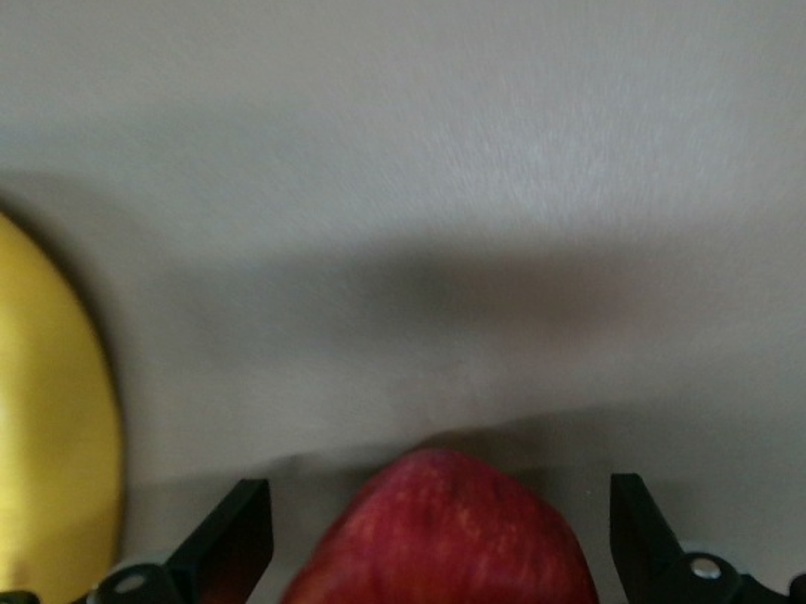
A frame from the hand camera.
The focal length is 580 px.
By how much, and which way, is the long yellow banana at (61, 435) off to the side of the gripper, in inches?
Left 3.7 in.
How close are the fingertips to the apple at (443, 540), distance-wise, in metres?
Roughly 0.043 m.
